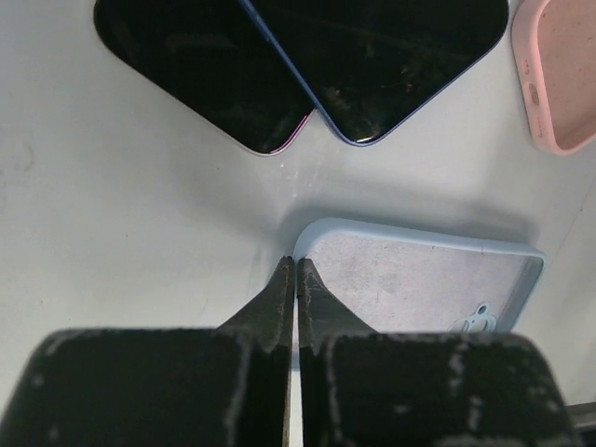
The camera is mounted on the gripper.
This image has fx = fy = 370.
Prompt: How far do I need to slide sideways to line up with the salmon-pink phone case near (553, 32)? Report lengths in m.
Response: Around 0.112 m to the right.

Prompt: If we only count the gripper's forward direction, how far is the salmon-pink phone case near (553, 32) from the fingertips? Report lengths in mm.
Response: Close to 82 mm.

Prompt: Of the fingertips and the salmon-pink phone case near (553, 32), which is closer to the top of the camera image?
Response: The salmon-pink phone case near (553, 32) is nearer the top of the camera image than the fingertips.

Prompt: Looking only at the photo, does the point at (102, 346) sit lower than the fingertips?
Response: Yes.

